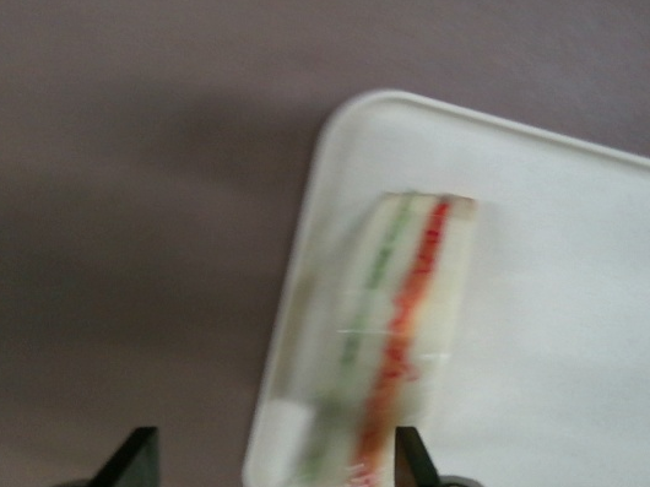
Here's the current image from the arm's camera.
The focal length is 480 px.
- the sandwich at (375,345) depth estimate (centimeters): 21.7
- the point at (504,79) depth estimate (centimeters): 22.0
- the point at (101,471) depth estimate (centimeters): 11.5
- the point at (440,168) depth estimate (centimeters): 23.3
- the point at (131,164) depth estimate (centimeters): 25.3
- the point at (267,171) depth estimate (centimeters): 24.5
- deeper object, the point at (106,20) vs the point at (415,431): point at (106,20)
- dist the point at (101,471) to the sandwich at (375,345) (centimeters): 12.8
